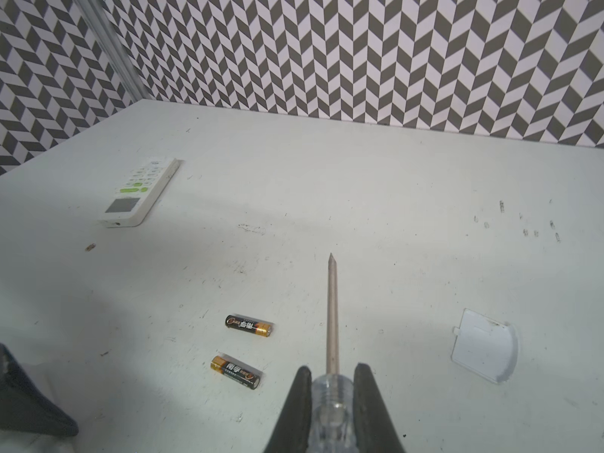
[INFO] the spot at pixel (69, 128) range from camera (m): 0.651
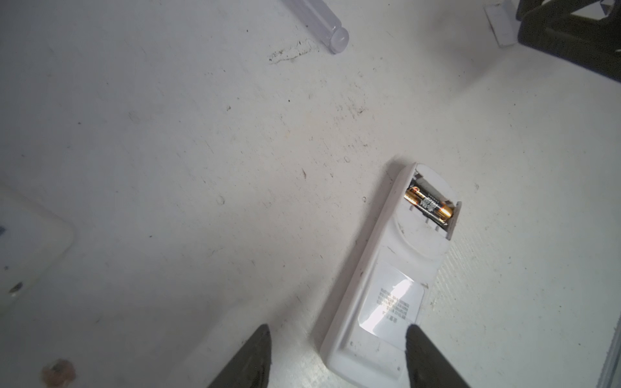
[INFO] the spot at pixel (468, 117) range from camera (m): 0.211
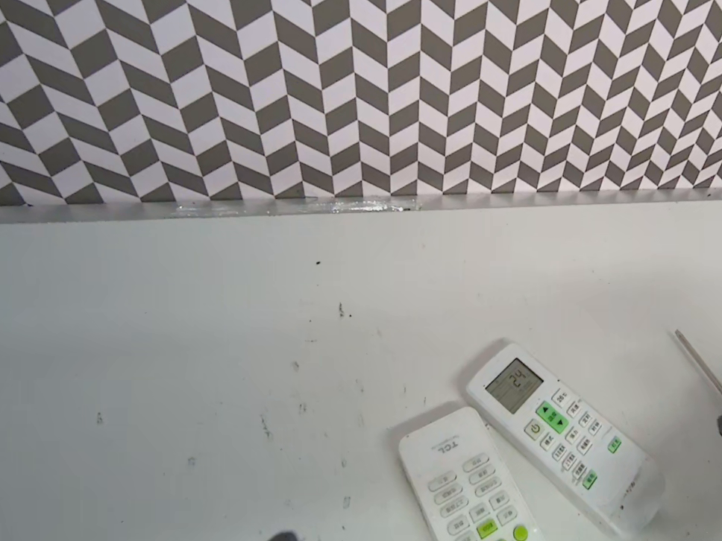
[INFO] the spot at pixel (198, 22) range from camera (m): 0.406
